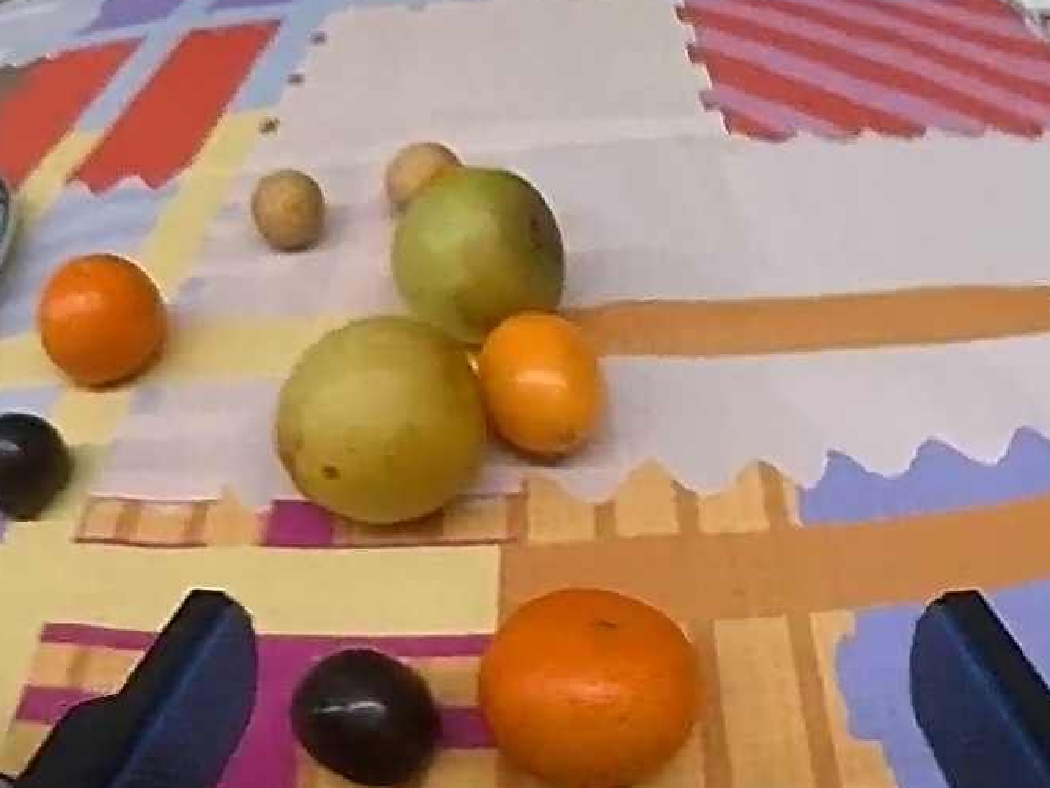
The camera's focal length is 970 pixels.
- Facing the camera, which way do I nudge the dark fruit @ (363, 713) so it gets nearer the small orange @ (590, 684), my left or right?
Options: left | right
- left
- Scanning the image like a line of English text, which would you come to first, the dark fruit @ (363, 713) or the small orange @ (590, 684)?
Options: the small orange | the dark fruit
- the dark fruit
